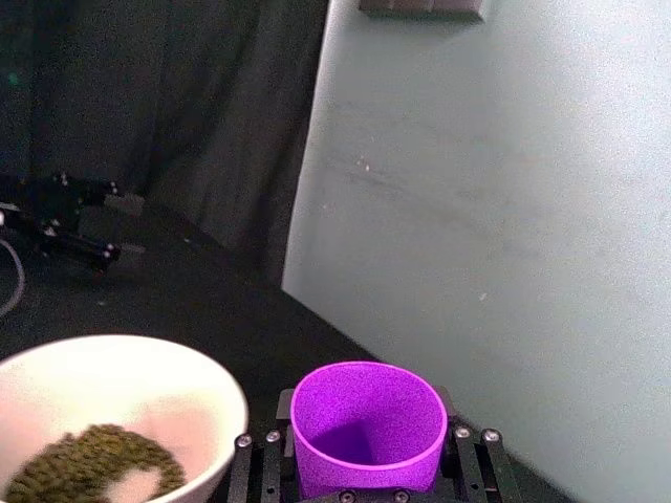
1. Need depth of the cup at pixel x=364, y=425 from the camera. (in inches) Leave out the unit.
6.5
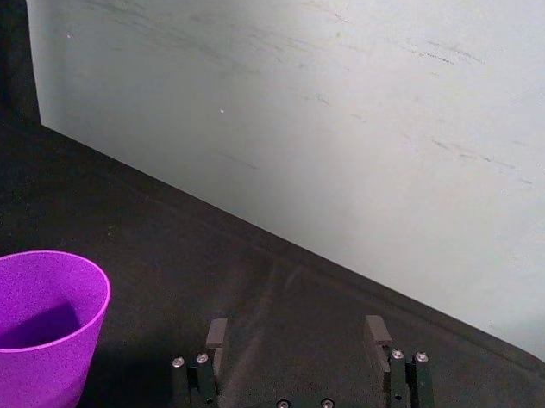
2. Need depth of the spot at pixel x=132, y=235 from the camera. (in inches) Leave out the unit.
14.1
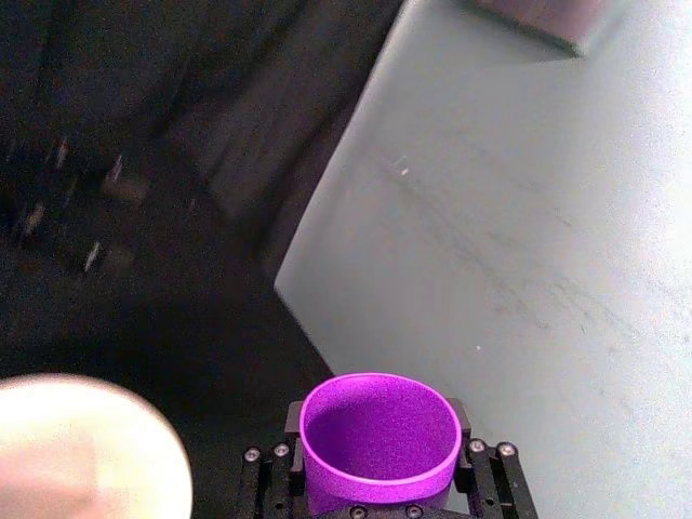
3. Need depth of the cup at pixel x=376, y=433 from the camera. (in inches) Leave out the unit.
6.4
